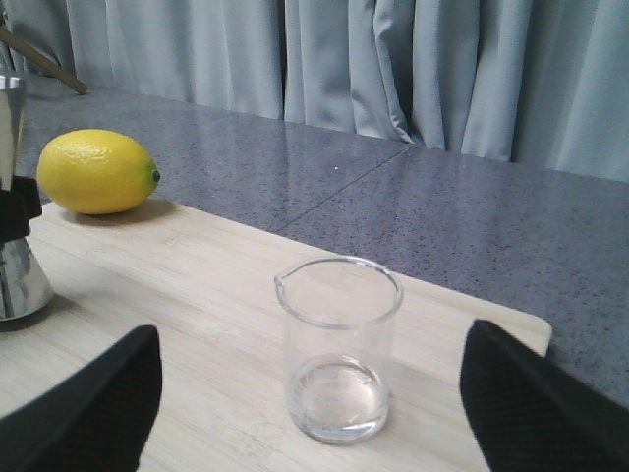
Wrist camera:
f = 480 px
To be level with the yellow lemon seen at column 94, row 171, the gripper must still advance 231 mm.
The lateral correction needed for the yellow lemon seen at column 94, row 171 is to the left.
